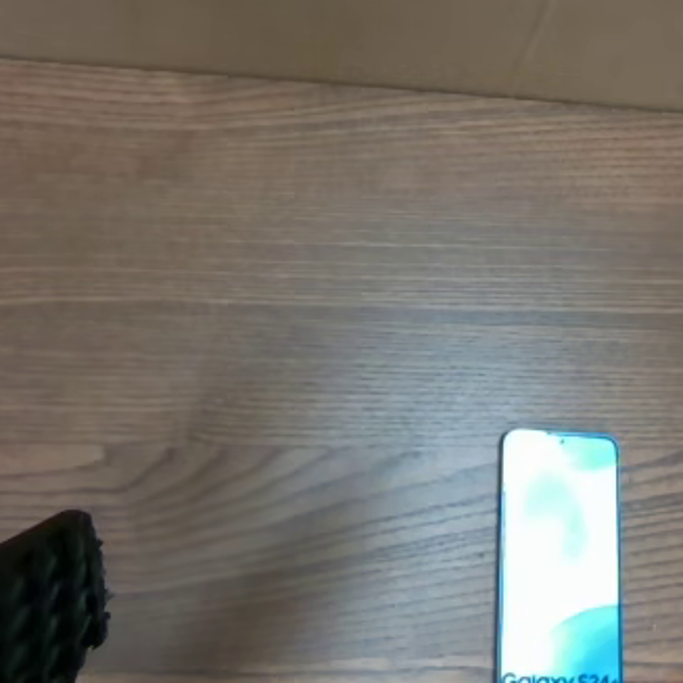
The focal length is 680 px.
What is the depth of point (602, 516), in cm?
42.2
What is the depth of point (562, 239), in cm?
47.8
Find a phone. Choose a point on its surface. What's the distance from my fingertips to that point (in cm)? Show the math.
Where the fingertips would meet: pixel (423, 548), depth ≈ 9.5 cm
Phone: pixel (560, 608), depth ≈ 40.4 cm
Forward = object depth - fingertip depth = 40.4 - 9.5 = 30.9 cm
Right of the fingertips ≈ 7.9 cm
Down from the fingertips ≈ 14.6 cm
Total distance = √(forward² + right² + down²) = √(30.9² + 7.9² + 14.6²) = 35.1 cm
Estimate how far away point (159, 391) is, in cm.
41.1
